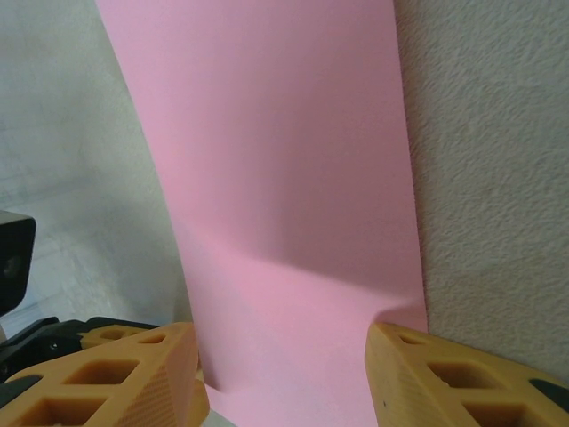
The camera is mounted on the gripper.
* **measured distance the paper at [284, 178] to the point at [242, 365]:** 9.0 centimeters.
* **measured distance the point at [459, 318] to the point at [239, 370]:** 10.3 centimeters.
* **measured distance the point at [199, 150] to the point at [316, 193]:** 4.9 centimeters.
